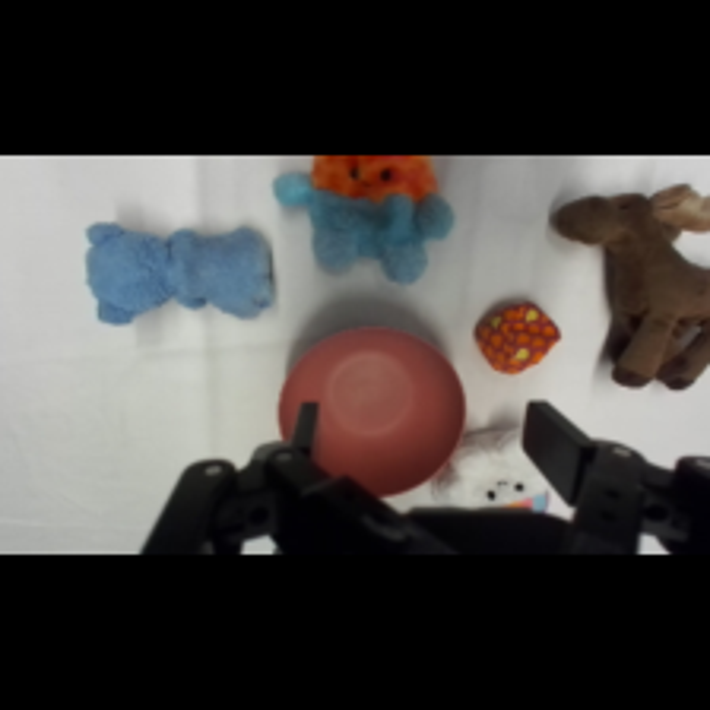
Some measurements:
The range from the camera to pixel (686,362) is 14 inches.
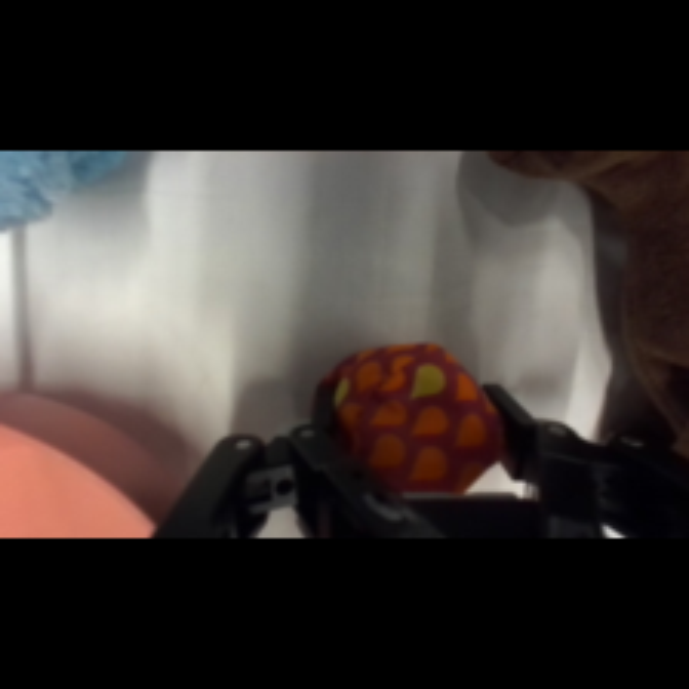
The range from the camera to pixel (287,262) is 6 inches.
